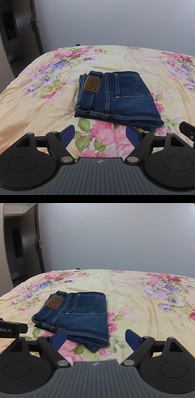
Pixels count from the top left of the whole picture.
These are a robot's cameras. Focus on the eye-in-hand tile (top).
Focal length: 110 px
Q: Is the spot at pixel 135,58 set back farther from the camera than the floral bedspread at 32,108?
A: Yes.
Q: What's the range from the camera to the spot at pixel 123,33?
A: Approx. 159.4 cm.
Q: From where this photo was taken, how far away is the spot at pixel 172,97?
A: Approx. 37.5 cm.
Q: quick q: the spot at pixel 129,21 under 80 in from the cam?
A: Yes.
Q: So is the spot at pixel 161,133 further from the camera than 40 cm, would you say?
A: No.
